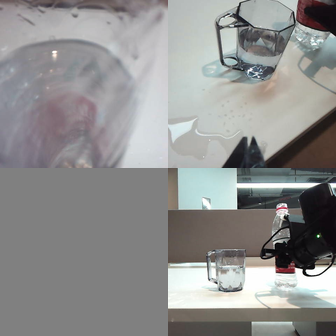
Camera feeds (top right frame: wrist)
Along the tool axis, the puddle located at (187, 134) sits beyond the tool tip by 9.6 centimetres.
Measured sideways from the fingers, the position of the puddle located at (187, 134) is 8.8 centimetres left.
